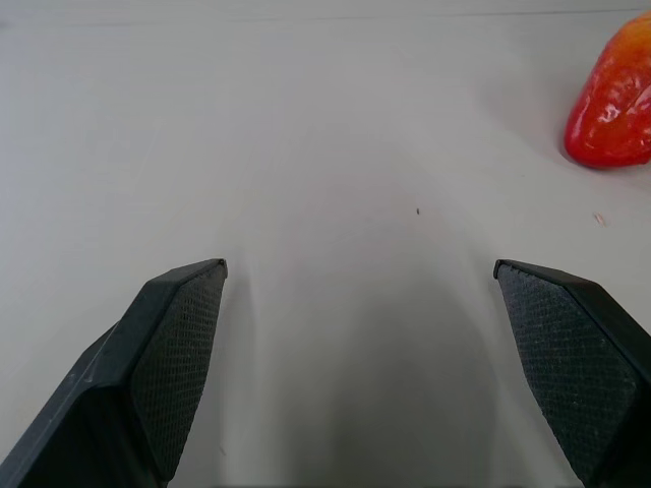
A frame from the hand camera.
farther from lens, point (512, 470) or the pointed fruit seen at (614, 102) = the pointed fruit seen at (614, 102)
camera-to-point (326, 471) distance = 0.087 m
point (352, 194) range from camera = 0.140 m
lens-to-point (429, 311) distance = 0.110 m
